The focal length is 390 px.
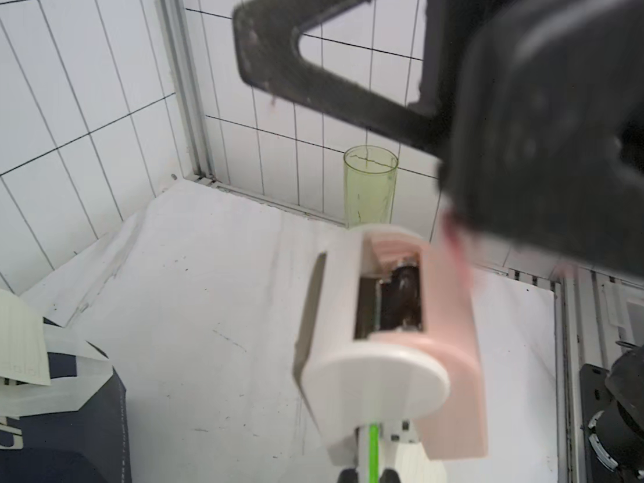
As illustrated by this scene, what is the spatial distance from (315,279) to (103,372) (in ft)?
1.03

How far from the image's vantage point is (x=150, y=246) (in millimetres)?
636

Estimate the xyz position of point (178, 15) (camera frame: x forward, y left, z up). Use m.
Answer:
(0.695, 0.230, 0.345)

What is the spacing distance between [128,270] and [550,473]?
59.0cm

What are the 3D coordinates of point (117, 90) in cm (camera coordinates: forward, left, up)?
(64.9, 30.7, 21.3)

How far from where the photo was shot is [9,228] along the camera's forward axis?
21.83 inches

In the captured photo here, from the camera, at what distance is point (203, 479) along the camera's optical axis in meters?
0.38

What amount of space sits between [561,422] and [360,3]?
487 mm

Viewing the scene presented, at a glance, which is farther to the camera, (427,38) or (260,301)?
(260,301)

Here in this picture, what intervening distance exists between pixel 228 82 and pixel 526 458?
707mm

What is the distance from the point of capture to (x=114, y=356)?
1.595 feet

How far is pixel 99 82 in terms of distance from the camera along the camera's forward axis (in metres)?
0.62

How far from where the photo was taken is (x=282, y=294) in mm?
562

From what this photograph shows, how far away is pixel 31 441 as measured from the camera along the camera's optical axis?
0.886 feet

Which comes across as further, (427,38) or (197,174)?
(197,174)

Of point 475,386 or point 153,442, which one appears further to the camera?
point 153,442

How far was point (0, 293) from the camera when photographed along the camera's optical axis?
1.012 ft

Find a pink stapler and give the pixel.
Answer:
[389,339]
